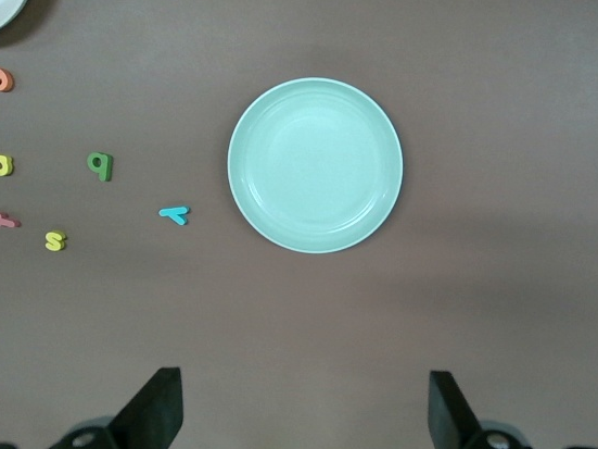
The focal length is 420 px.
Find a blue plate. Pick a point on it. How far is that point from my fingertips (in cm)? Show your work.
Where the fingertips would meet: pixel (309, 380), depth ≈ 16.4 cm
Blue plate: pixel (316, 151), depth ≈ 49.1 cm
Ahead = object depth − fingertip depth = 49.1 − 16.4 = 32.7 cm
Right of the fingertips ≈ -1.3 cm
Down from the fingertips ≈ -14.7 cm
Straight-line distance = √(ahead² + right² + down²) = √(32.7² + (-1.3)² + (-14.7)²) = 35.9 cm
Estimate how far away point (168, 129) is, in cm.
49.2
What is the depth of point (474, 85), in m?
0.475
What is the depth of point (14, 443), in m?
0.614
